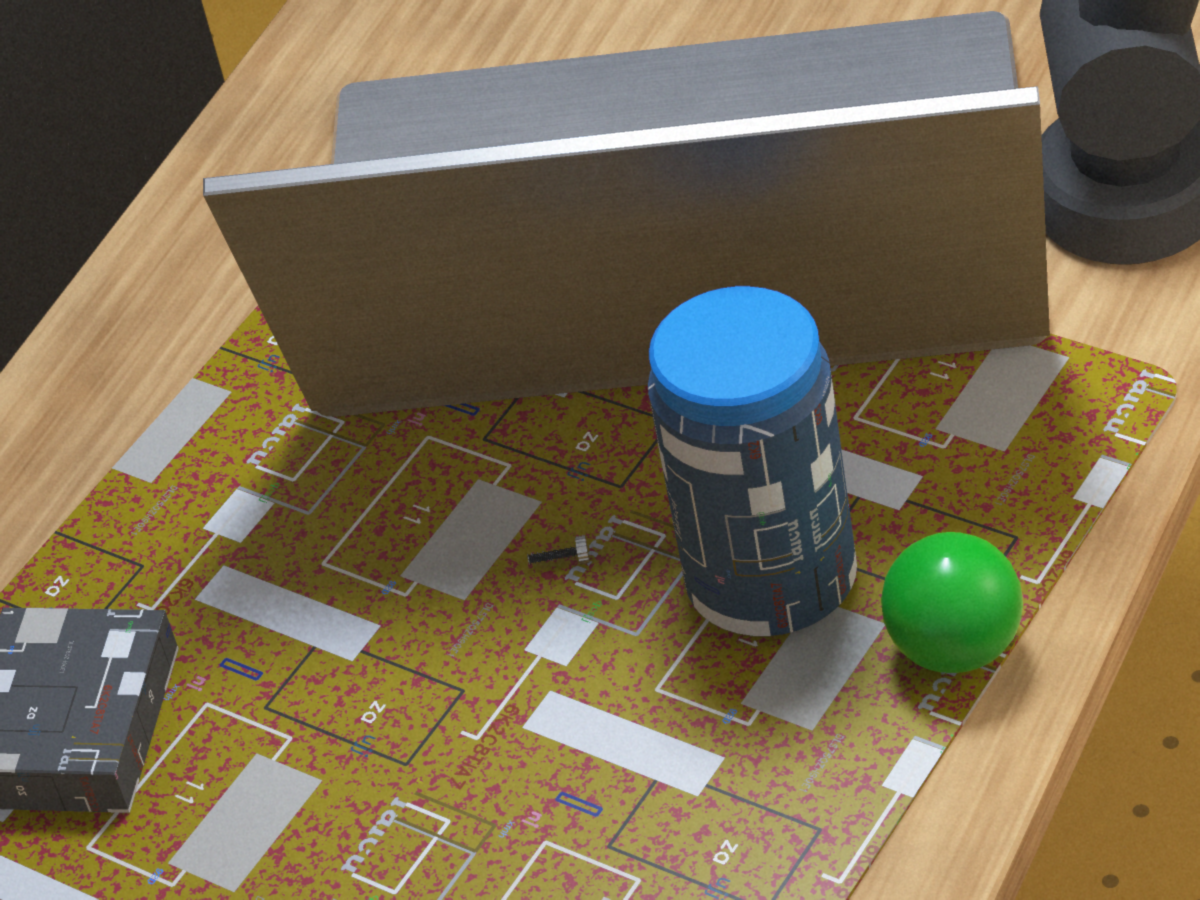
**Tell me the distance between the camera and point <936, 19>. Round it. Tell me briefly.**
1.7 m, roughly.

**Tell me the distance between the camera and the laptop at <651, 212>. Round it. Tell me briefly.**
1.4 m, roughly.

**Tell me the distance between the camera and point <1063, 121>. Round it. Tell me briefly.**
1.5 m, roughly.

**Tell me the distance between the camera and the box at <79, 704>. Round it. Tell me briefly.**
1.4 m, roughly.

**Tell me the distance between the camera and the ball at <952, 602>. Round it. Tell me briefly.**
1.4 m, roughly.

